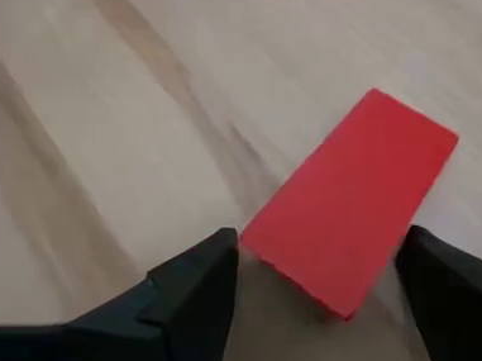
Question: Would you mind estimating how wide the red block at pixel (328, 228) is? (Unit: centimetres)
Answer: ~2.8 cm

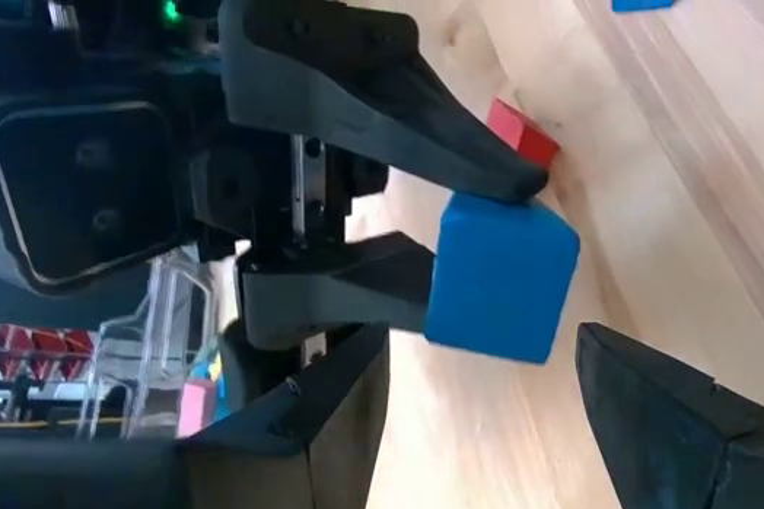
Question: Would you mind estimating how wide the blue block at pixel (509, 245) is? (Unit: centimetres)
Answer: ~2.7 cm

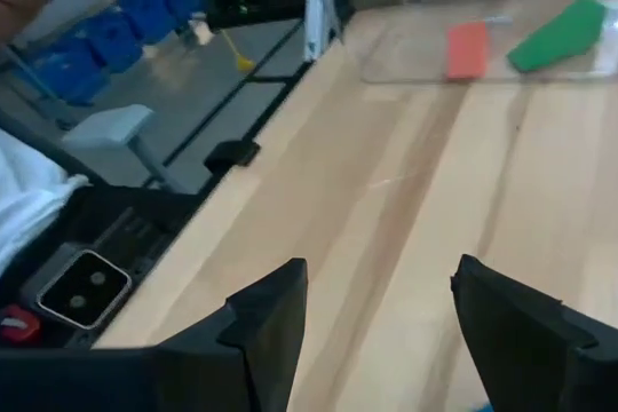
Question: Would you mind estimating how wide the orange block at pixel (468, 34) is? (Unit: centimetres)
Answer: ~3.1 cm

